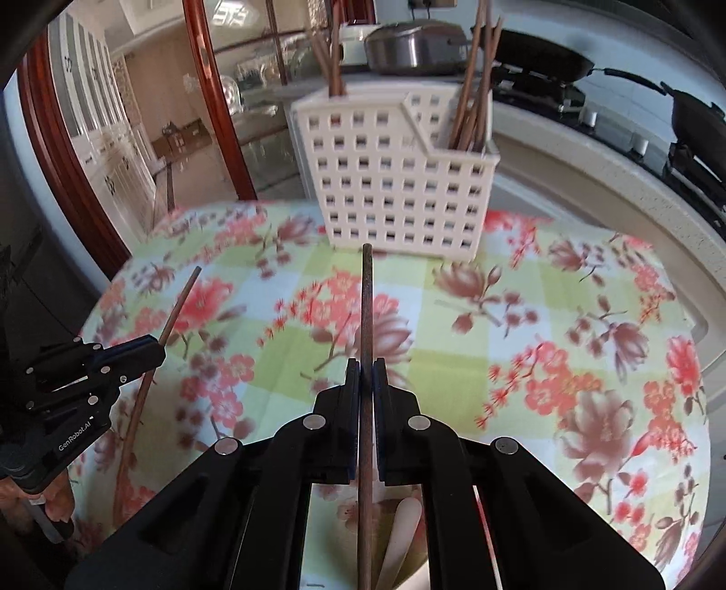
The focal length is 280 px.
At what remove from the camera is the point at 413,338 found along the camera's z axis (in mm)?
203

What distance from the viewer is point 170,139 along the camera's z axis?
364.2 cm

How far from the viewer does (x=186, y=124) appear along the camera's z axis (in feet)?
12.330

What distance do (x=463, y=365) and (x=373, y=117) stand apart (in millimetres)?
181

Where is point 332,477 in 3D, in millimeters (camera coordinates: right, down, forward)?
(-9, 49, 65)

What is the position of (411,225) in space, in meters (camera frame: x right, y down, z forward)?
(0.039, -0.063, 0.228)

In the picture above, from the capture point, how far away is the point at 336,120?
0.539 feet

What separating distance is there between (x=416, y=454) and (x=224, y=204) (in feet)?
1.424

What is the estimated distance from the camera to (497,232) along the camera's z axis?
27.0 centimetres

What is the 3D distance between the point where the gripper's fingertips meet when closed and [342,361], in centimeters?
7.0

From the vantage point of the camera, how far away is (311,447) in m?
0.071

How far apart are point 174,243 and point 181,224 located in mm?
51

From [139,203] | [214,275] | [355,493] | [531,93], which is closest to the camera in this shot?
[355,493]

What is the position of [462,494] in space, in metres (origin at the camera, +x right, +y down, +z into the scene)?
(0.022, 0.045, 0.050)

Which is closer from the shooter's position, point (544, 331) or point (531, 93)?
point (544, 331)

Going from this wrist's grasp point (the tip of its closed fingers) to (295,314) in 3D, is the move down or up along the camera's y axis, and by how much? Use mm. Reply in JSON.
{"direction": "up", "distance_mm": 25}

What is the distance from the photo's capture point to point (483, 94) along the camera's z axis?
167 millimetres

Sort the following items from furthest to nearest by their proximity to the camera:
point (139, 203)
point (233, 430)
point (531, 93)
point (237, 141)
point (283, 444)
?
point (139, 203)
point (237, 141)
point (531, 93)
point (233, 430)
point (283, 444)

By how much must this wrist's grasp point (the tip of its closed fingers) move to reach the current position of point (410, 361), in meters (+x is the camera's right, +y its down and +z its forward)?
(0.031, 0.007, 0.063)

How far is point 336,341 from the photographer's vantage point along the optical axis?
20.8cm

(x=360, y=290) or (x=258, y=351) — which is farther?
(x=360, y=290)

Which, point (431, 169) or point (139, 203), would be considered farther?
point (139, 203)

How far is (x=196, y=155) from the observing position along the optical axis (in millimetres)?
3210

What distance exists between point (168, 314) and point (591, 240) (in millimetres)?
496

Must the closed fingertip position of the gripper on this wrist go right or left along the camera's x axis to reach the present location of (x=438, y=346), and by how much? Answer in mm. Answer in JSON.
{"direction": "right", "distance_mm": 52}

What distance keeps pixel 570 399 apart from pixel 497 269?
0.439 ft

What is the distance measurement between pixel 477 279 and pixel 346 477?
0.680ft
